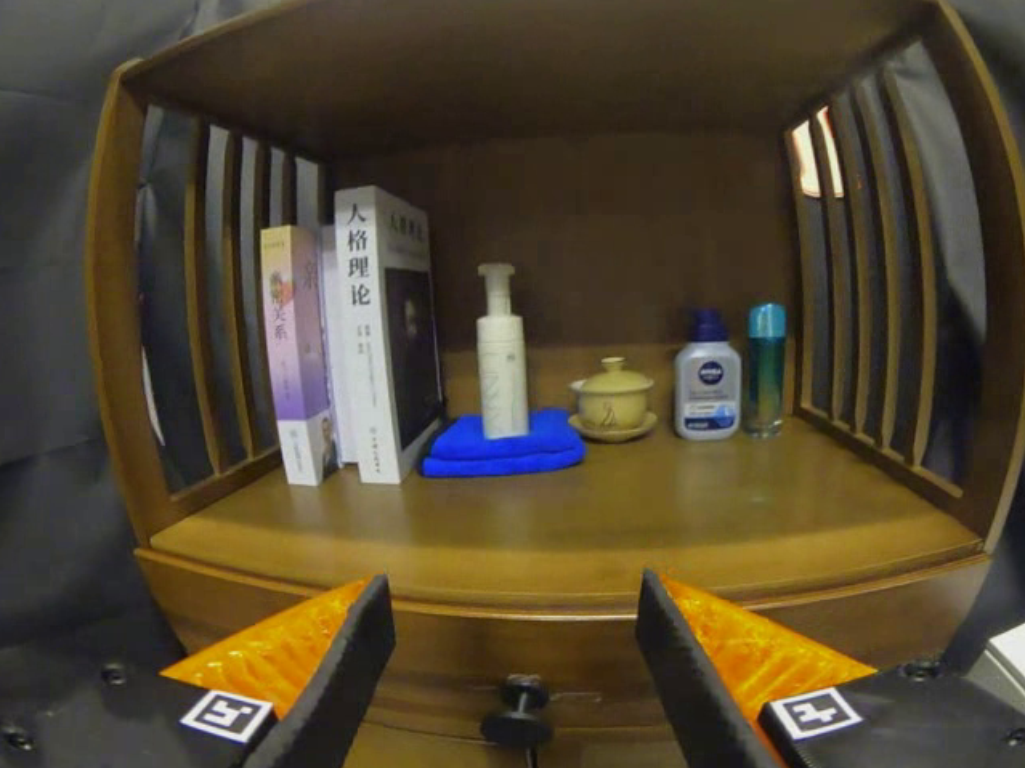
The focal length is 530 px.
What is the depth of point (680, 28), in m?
0.257
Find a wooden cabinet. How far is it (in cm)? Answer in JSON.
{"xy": [544, 260], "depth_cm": 53.8}
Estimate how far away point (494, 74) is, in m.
0.343
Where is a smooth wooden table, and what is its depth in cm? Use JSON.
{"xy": [576, 517], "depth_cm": 31.9}
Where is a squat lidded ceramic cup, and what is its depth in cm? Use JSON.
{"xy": [613, 400], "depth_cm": 45.6}
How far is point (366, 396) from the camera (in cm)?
38.1
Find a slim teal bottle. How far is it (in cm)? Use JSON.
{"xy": [765, 364], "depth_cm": 43.9}
